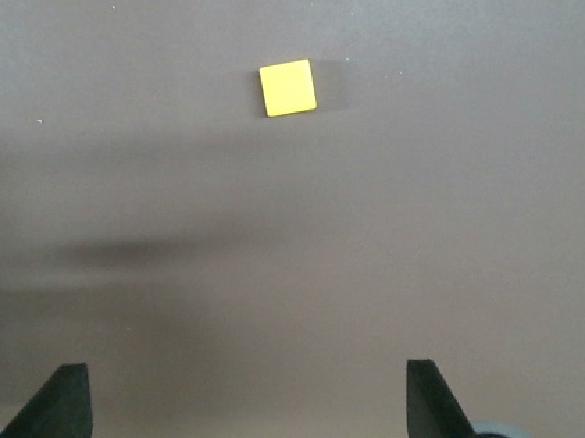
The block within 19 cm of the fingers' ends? no
